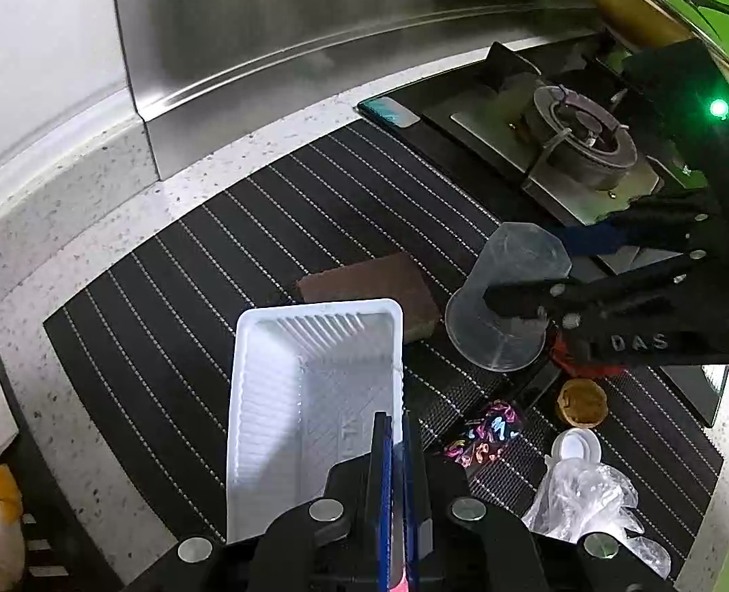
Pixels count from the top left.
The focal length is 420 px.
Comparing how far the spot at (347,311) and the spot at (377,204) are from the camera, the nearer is the spot at (347,311).
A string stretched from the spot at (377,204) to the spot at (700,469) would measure three hundred thirty-one millimetres.
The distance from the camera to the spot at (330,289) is two hundred thirty millimetres.
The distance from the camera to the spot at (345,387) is one hundred forty-seven millimetres.
